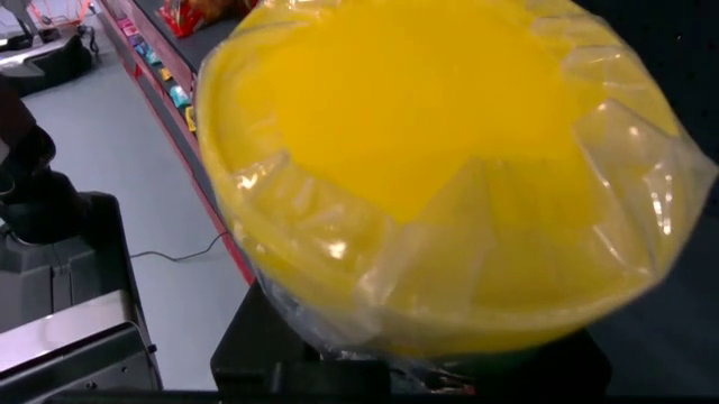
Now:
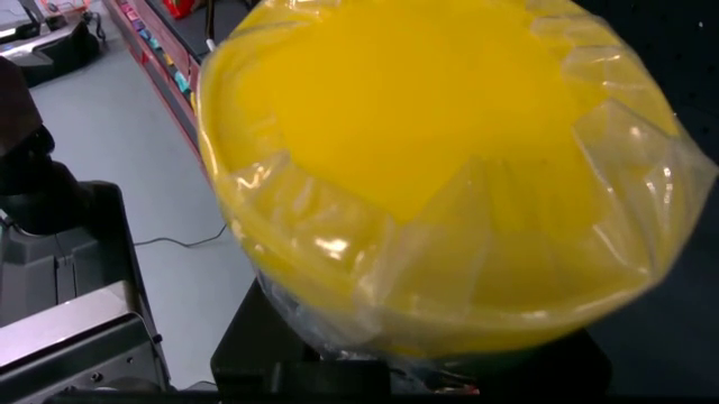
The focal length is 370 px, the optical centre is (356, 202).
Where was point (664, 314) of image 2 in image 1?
[639, 322]
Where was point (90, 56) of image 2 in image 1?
[82, 69]
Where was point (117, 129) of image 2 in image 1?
[107, 142]
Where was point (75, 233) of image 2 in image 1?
[72, 243]
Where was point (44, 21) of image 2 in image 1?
[37, 33]
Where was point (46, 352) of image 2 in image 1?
[40, 361]
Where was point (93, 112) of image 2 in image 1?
[83, 124]
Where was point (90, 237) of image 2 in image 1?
[87, 247]
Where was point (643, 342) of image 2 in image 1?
[620, 348]
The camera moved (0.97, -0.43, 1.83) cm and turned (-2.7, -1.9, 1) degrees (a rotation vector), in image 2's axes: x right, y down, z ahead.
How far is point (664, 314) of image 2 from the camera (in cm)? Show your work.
Match in image 1: (639, 322)
Lens distortion: small
With the camera's turn undone = (639, 322) rotated by (2.7, 1.9, -1) degrees = (657, 301)
Disparity in y = 301 − 314 = -13 px
Pixels from centre = 301 − 202 = 99 px
Depth = (focal length × move down − pixels from centre × move ahead) ÷ disparity = (370 × (-0.43) − 99 × 1.83) ÷ (-13) = (-159.1 − 181.17) ÷ (-13) = -340.27 ÷ (-13) = 26.2 cm
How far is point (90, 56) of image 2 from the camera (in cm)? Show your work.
Match in image 1: (82, 69)
Lens distortion: small
With the camera's turn undone = (82, 69) rotated by (2.7, 1.9, -1) degrees = (94, 57)
Disparity in x = 94 − 90 = 4 px, too small to triangulate
Depth by eye ≈ 243.7 cm
